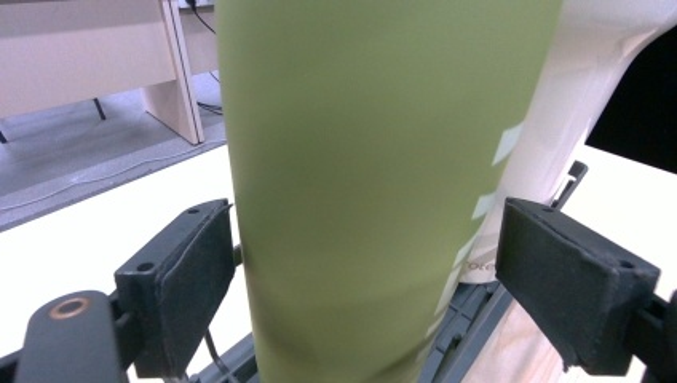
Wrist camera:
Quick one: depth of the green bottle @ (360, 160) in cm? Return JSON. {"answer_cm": 5}
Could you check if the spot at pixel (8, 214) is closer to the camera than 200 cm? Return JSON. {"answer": true}
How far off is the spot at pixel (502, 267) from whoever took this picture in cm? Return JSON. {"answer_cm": 10}
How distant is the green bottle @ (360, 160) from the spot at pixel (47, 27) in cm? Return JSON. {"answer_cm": 162}
